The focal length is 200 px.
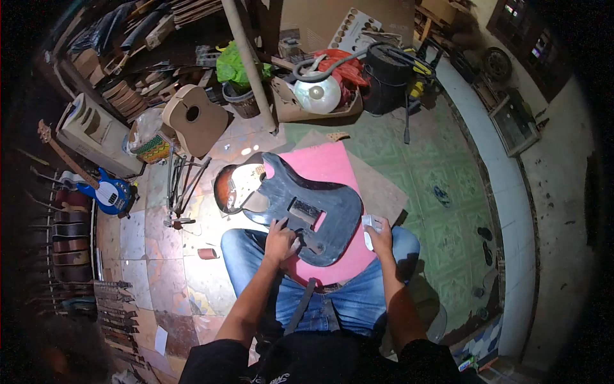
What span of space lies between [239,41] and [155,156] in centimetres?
102.1

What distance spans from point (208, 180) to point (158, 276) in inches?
31.14

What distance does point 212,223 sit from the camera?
3.756 ft

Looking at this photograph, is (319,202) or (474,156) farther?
(474,156)

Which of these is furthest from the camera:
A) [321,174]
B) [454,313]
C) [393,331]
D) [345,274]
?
[454,313]

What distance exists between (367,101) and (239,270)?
131.7 centimetres

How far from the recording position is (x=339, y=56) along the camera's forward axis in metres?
1.05

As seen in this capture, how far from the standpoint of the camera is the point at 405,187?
1.13 m

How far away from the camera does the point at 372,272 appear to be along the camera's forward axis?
571mm

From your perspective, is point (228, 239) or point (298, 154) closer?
point (228, 239)

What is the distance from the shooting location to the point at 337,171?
75.9cm

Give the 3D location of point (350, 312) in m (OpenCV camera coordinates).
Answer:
(0.142, 0.315, 0.479)

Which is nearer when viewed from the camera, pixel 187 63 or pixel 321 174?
pixel 321 174

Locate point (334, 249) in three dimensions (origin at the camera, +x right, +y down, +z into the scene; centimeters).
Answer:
(11.4, 16.1, 63.2)

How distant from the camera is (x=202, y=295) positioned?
40.08 inches

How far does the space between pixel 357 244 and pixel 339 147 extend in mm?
390

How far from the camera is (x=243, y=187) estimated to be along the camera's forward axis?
1.13 m

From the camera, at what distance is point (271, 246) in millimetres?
573

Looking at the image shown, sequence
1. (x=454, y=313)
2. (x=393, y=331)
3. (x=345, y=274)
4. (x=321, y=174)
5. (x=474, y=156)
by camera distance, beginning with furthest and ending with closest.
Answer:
(x=474, y=156) > (x=454, y=313) > (x=321, y=174) > (x=345, y=274) > (x=393, y=331)

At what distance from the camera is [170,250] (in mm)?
1091

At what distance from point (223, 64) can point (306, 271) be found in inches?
46.09

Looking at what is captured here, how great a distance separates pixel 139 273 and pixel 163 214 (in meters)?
0.52

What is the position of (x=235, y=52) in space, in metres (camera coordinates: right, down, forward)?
(-0.405, -0.935, 0.923)
